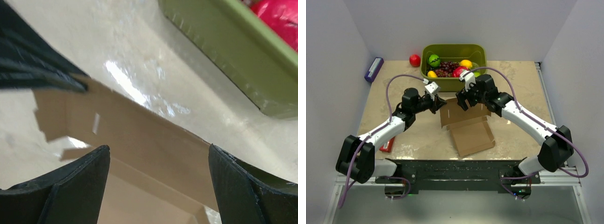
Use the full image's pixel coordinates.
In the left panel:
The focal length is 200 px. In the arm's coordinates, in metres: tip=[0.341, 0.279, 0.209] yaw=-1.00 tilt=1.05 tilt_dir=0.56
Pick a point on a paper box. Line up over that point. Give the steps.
Paper box: at (146, 137)
Going straight down, the gripper lands at: (157, 152)
Error right in the image ≈ -0.012 m
Error up in the image ≈ 0.016 m
Image right, in the arm's axes = (cos(yaw), sin(yaw)) = (cos(-1.00), sin(-1.00)) = (0.540, -0.841)
Image up, in the arm's axes = (-sin(yaw), cos(yaw)) = (0.841, 0.540)
Move = error right * image right + error up * image up = -0.012 * (0.540, -0.841) + 0.016 * (0.841, 0.540) = (0.007, 0.019) m
Goal = tip + move = (0.341, 0.279) + (0.007, 0.019) = (0.348, 0.298) m
Distance to move = sqrt(0.007^2 + 0.019^2) = 0.02025 m
Already lined up (within 0.02 m)? 0.02025 >= 0.02, so no
